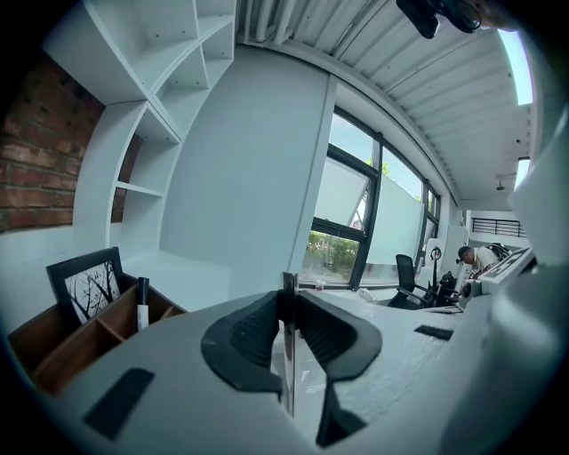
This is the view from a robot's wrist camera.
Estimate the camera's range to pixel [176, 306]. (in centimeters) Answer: 14.8 centimetres
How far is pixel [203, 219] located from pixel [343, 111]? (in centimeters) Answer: 200.9 centimetres
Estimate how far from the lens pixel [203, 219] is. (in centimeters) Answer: 74.8 centimetres
